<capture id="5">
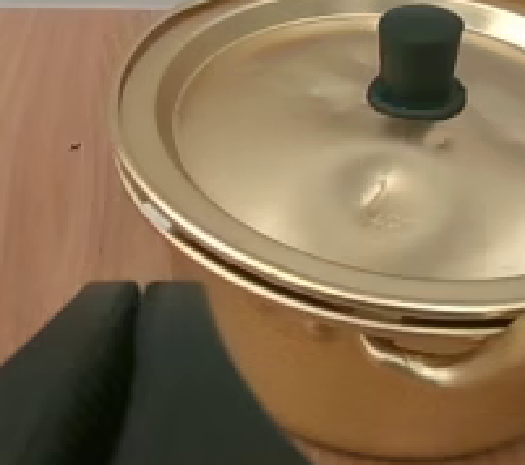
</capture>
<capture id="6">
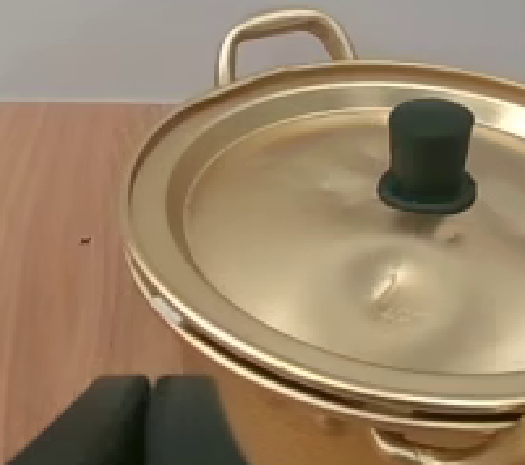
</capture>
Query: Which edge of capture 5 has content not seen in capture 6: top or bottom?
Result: Bottom
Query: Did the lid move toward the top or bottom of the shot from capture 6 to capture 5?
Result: Top
